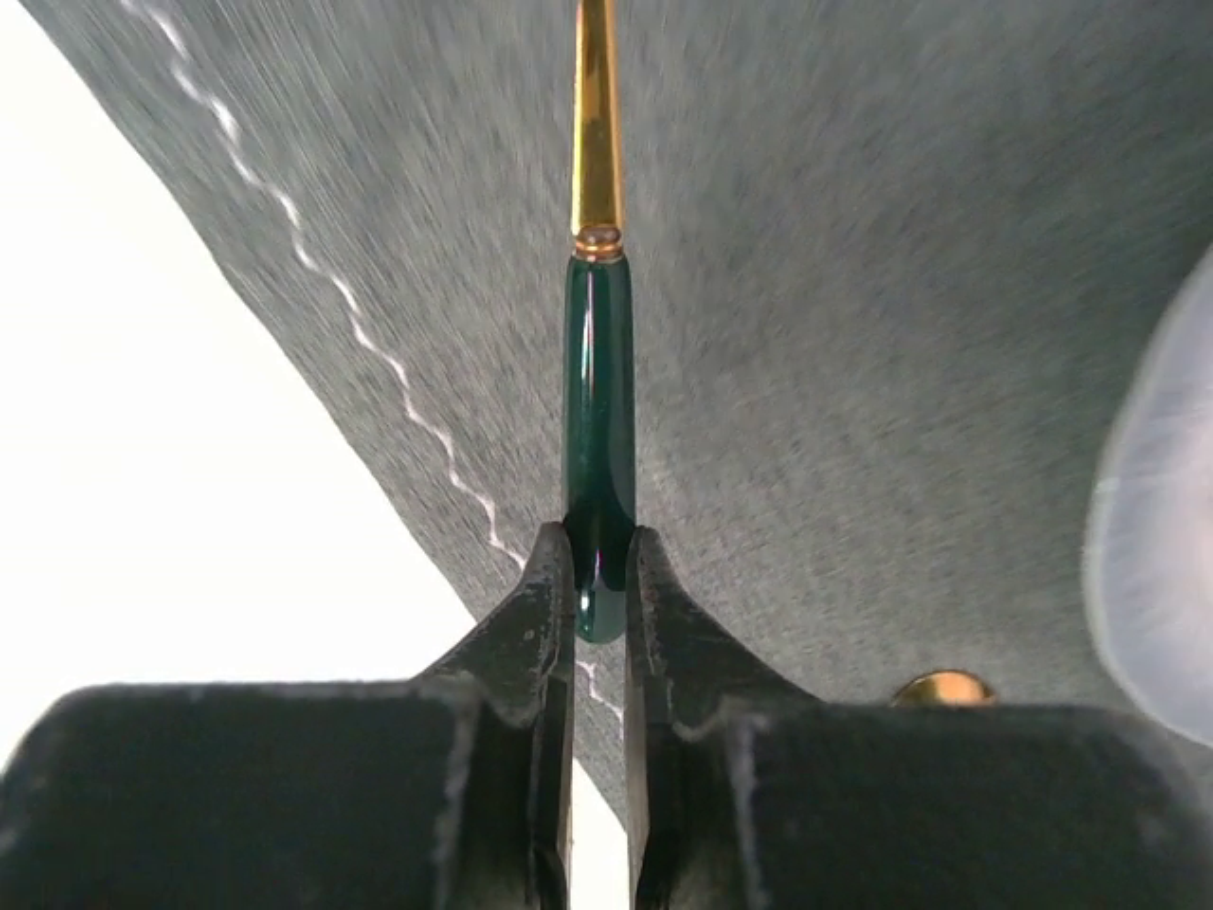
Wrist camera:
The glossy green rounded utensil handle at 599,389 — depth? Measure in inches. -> 5.2 inches
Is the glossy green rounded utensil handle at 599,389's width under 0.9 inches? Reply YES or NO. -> YES
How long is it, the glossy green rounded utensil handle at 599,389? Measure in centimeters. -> 7.1 centimeters
